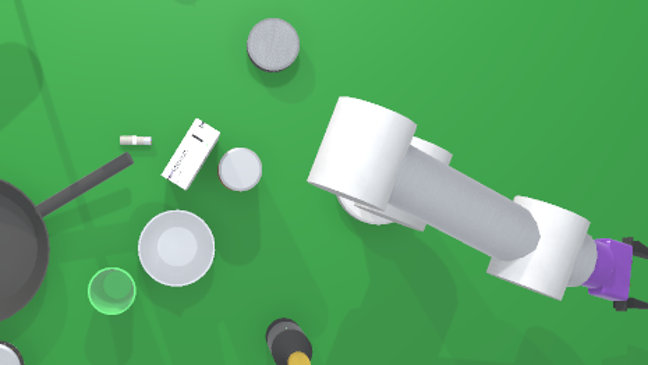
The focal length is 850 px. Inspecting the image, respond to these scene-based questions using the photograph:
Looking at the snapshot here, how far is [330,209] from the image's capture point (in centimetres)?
142.1

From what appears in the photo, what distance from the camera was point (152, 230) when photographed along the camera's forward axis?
1361 millimetres

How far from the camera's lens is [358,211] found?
4.568 ft

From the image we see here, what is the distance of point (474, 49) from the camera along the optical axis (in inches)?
57.39

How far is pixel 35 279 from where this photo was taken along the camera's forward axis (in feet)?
4.353

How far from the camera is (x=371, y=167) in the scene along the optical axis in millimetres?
1049

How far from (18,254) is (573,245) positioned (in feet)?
2.765

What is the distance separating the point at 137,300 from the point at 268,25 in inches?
19.42

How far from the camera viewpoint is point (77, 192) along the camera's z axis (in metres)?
1.308

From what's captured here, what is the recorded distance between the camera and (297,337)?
1257mm

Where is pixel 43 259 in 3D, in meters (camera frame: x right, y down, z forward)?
(-0.442, 0.122, 1.322)

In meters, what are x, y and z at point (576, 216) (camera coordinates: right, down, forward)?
(0.339, 0.046, 1.180)
